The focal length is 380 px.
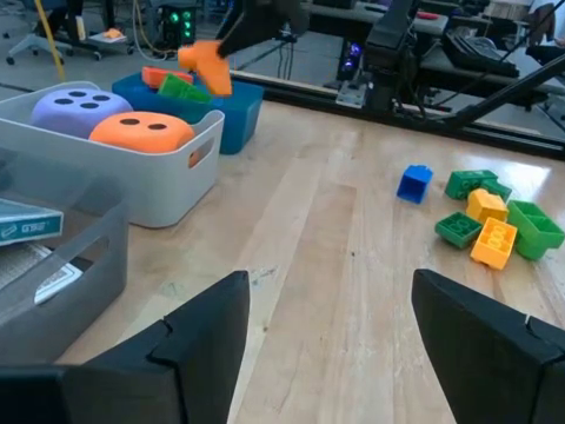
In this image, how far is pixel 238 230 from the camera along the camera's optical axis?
1.285 ft

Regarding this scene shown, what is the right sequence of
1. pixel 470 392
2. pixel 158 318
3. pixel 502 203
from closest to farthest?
pixel 470 392 < pixel 158 318 < pixel 502 203

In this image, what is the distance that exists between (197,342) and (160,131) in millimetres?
320

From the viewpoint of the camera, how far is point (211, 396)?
0.240 feet

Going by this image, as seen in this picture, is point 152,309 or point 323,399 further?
point 152,309

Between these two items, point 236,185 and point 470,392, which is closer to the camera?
point 470,392

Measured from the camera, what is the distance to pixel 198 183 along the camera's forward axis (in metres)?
0.405

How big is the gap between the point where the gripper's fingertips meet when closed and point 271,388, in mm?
176

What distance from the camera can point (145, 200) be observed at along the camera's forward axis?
1.171 feet

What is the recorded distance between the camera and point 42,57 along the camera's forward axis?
9.111 ft

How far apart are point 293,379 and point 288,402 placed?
0.054 feet

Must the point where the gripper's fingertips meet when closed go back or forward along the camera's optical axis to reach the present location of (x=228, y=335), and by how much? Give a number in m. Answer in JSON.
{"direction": "back", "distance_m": 0.026}

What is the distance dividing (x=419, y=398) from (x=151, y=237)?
267 mm

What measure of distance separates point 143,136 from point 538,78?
66.5cm

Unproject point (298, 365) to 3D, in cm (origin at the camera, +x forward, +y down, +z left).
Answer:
(27.0, 11.0, -1.1)

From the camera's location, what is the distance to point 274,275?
34.3cm

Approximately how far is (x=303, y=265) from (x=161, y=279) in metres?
0.126

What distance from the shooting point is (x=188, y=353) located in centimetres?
6.2

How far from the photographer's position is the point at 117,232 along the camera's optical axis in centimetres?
27.2

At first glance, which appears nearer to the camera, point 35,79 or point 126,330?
point 126,330

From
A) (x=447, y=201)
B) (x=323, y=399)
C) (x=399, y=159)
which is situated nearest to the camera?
(x=323, y=399)

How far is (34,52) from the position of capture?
9.294 ft

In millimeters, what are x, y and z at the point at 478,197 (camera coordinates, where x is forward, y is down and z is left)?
(442, -17, -231)

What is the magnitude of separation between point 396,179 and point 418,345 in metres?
0.282

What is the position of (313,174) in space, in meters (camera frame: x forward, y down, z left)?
(0.509, -0.049, -0.042)

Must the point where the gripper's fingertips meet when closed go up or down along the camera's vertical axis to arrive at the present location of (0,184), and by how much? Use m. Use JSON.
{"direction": "up", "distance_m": 0.043}

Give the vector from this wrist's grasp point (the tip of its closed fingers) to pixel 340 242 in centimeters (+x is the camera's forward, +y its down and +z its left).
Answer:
(28.5, 1.1, -4.7)
